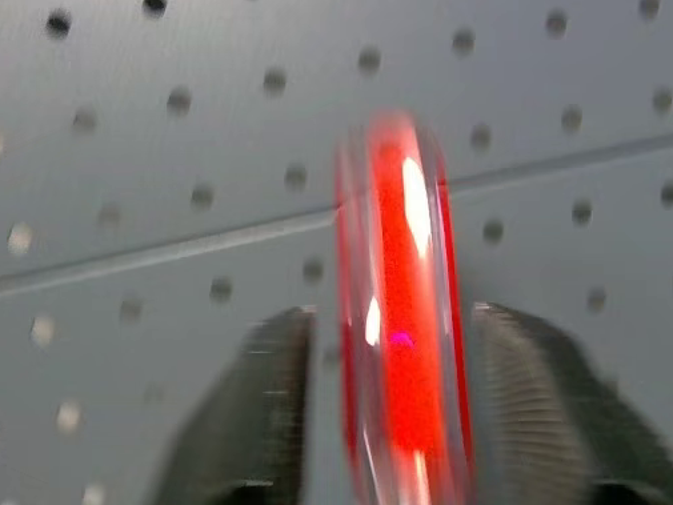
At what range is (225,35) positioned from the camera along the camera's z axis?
16.4 centimetres

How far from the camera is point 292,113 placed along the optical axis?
6.52 inches

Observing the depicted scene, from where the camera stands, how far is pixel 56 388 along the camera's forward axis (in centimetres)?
16.6

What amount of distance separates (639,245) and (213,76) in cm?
14.7

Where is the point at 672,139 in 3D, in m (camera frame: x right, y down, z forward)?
(0.109, -0.037, 0.169)

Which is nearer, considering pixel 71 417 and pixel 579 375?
pixel 579 375

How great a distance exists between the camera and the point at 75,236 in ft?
0.54

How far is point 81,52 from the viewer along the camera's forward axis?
164 millimetres

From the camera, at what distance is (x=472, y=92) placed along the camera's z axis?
0.543 feet

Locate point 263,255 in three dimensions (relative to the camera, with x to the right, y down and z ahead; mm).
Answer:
(-23, 1, 166)

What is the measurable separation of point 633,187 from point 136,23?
0.17 m

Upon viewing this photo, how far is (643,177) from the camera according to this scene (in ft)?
0.56

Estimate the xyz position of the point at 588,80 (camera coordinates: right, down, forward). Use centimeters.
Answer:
(8.0, -5.4, 16.6)

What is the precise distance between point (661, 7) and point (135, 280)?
0.19 m

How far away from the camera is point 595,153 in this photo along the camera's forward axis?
6.61 inches

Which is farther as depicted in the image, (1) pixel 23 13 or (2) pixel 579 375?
(1) pixel 23 13

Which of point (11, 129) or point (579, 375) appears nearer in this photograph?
point (579, 375)

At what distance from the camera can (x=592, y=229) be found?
170mm

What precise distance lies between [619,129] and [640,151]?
0.033 ft

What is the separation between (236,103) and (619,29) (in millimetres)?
122
